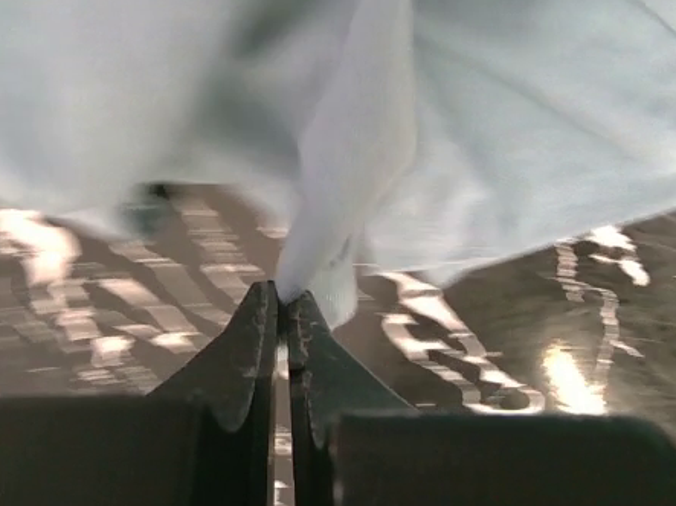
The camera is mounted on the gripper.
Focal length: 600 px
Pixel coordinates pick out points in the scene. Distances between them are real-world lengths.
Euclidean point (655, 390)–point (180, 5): 21.8 centimetres
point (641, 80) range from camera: 17.0 centimetres
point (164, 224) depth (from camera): 23.5 centimetres
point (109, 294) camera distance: 26.3 centimetres
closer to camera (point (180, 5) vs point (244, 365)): point (244, 365)
